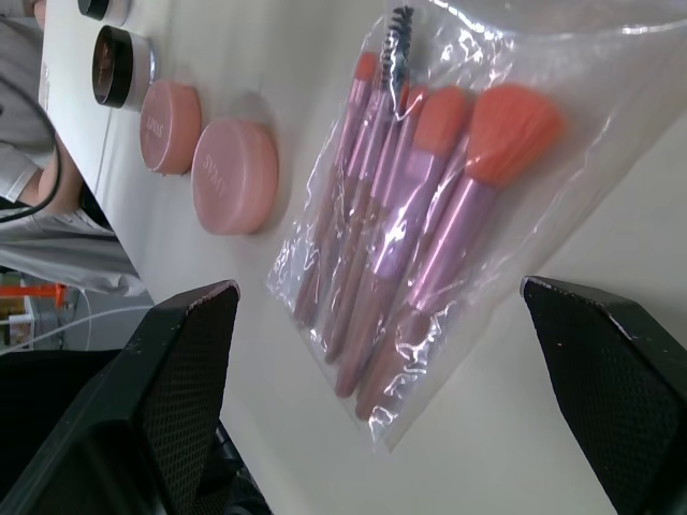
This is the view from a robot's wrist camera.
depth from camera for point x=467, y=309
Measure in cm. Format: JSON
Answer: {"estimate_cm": 11.4}
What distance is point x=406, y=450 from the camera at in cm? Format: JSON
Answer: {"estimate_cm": 13.1}
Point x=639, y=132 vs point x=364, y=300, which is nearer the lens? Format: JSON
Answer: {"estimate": "point x=639, y=132"}
